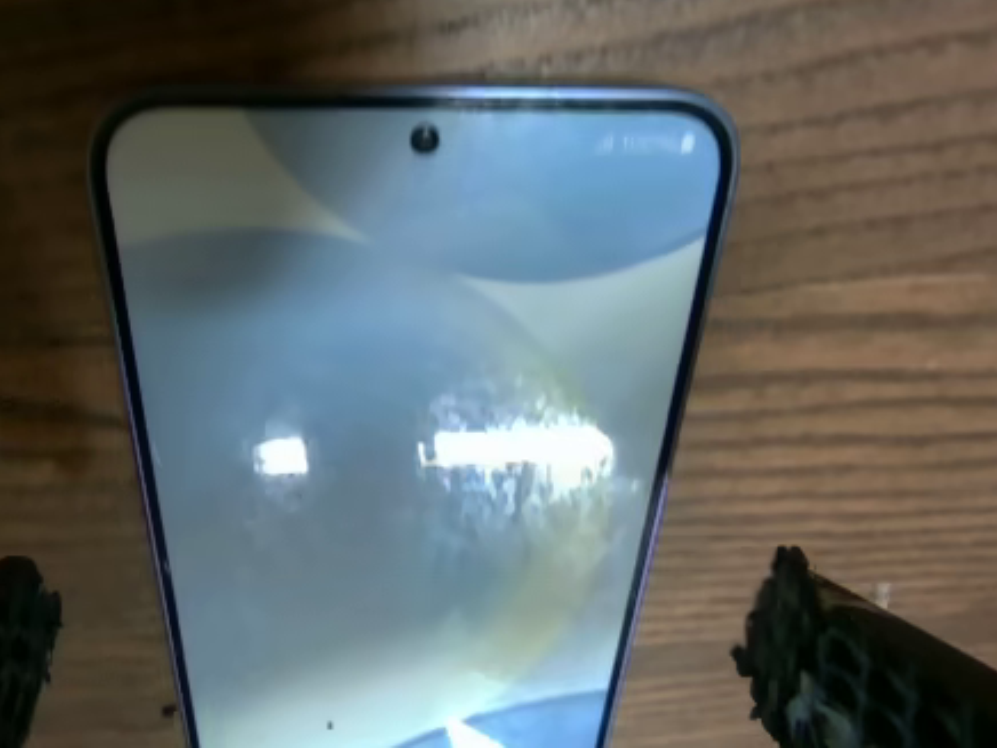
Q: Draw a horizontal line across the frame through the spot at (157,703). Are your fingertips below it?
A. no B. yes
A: A. no
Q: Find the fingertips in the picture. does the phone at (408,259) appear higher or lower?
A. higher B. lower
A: A. higher
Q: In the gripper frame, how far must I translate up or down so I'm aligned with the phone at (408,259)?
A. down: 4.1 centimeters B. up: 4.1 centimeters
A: B. up: 4.1 centimeters
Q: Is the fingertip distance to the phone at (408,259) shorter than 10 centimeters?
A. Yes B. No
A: A. Yes
